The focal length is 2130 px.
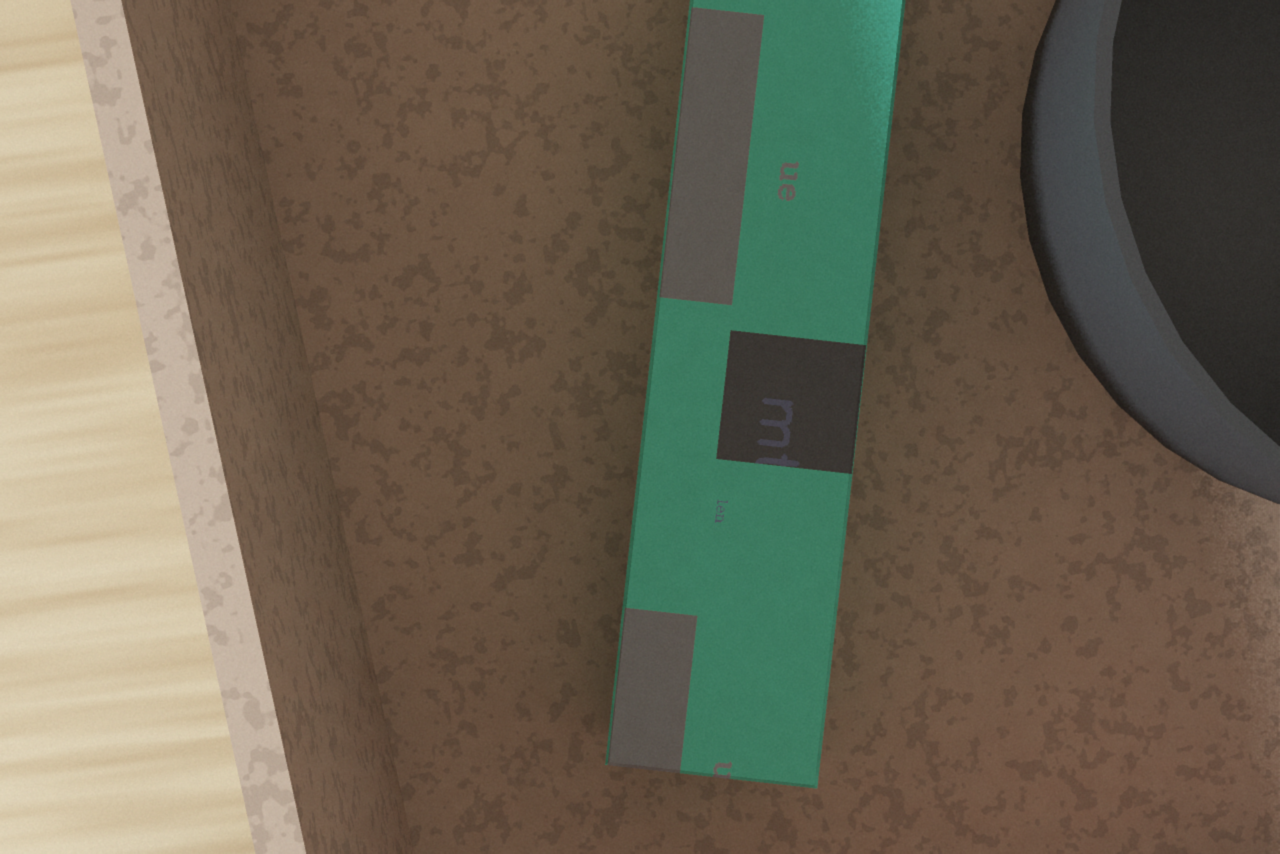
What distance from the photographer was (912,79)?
1.588 feet

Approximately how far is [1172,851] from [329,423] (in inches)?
8.48

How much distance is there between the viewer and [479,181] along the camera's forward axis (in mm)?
485

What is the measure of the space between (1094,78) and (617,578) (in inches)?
6.43

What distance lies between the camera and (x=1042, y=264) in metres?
0.477

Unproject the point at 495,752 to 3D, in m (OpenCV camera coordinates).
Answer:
(-0.033, 0.074, 0.486)

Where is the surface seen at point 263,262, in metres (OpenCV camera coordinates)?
(-0.080, -0.035, 0.455)

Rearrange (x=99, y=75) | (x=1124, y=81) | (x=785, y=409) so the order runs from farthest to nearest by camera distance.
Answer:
(x=1124, y=81)
(x=785, y=409)
(x=99, y=75)

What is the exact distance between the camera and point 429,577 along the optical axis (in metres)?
0.486

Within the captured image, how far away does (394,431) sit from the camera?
486 millimetres

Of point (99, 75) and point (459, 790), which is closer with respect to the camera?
point (99, 75)

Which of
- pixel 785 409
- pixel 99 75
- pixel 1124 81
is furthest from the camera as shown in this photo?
pixel 1124 81

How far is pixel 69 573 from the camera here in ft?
1.608

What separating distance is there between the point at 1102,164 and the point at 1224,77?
4.19 inches

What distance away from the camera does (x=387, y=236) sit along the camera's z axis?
48.6cm

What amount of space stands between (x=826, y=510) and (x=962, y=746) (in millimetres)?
75

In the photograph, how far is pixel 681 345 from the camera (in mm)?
448

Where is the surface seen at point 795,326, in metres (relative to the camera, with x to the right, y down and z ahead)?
(0.033, -0.021, 0.448)

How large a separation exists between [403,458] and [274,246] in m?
0.056

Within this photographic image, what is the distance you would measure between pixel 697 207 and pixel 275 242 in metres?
0.098

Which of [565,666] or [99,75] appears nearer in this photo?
[99,75]

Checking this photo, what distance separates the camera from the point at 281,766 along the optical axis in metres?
0.370
